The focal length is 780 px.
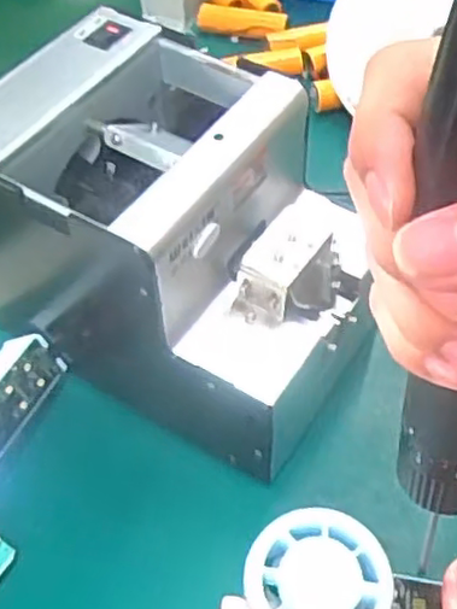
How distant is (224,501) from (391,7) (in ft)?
1.233

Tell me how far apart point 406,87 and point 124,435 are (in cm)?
27.9

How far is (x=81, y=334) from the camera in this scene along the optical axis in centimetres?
42.0

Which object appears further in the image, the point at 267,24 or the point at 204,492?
the point at 267,24

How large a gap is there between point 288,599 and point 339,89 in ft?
1.201

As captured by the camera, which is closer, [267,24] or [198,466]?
[198,466]

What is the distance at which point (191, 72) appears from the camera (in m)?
0.389

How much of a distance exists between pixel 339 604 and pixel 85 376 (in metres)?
0.186

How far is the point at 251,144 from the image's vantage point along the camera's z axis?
13.43 inches

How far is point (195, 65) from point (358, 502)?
229 mm

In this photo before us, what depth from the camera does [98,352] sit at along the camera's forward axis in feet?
1.379

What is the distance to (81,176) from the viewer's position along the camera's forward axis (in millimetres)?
396

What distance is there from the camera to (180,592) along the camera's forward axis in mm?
374

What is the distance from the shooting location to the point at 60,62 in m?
0.374

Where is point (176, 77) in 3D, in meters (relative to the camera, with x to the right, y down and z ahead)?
(-0.026, -0.115, 0.398)

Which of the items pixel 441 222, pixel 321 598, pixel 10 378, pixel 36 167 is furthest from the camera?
pixel 10 378

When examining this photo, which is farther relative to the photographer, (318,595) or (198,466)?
(198,466)

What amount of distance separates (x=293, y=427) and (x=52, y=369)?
13.0 cm

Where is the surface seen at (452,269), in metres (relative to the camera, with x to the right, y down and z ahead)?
(0.047, -0.007, 0.162)

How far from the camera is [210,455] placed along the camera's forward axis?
1.321 feet

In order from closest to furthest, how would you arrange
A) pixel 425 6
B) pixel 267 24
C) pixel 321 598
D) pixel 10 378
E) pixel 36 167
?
pixel 321 598 → pixel 36 167 → pixel 10 378 → pixel 425 6 → pixel 267 24

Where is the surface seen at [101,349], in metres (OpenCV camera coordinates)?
(-0.066, 0.023, 0.420)

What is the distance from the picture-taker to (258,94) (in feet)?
1.179
